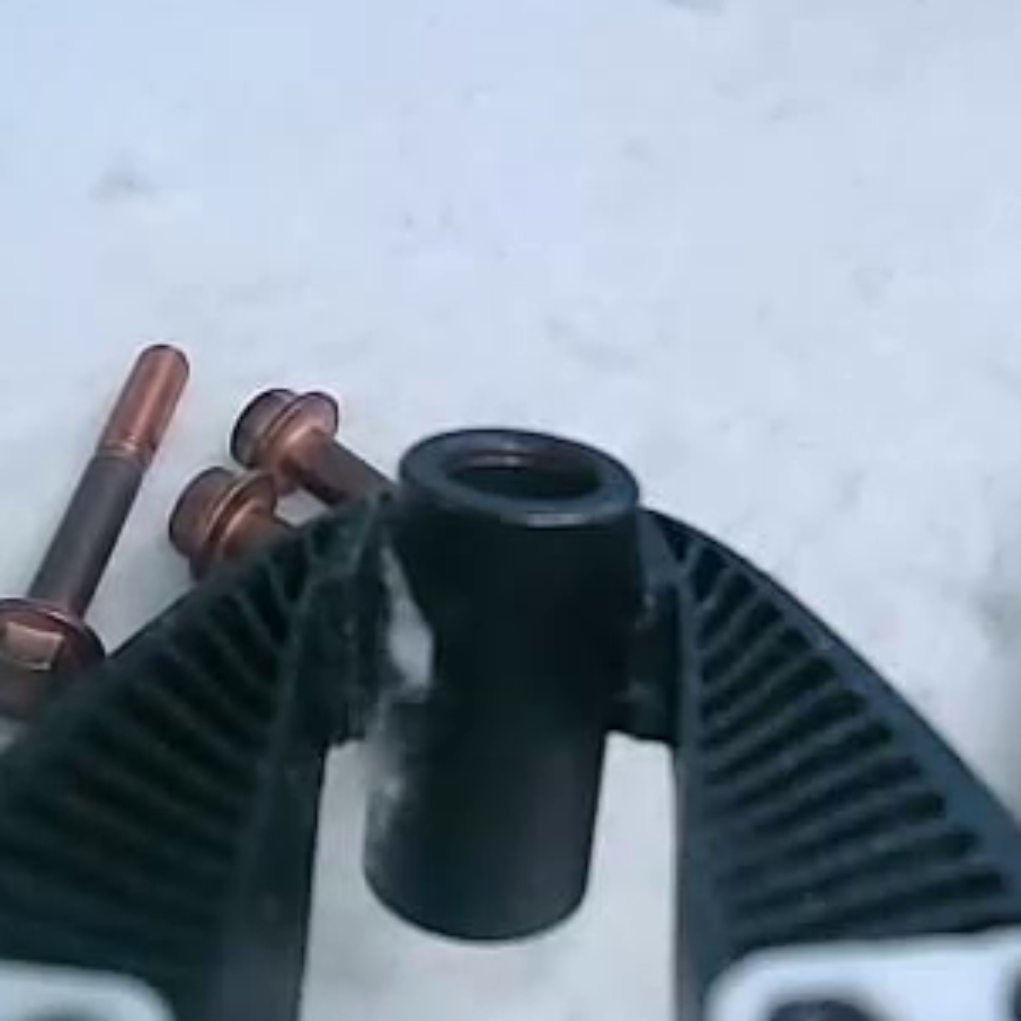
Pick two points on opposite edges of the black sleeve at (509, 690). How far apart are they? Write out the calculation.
Physical span ~ 4.4 cm
Endpoints: (491, 939), (529, 434)
Span in pixels = sqrt((529 - 491)**2 + (939 - 434)**2) = 506 px
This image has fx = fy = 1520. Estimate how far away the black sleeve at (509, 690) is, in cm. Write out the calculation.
Distance = focal length * physical span / span in pixels = 1520 * 4.4 / 506 = 13.2 cm
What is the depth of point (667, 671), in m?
0.122
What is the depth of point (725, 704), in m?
0.108
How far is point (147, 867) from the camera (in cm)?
9.0
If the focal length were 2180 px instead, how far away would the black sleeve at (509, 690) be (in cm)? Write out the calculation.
Distance = focal length * physical span / span in pixels = 2180 * 4.4 / 506 = 19.0 cm
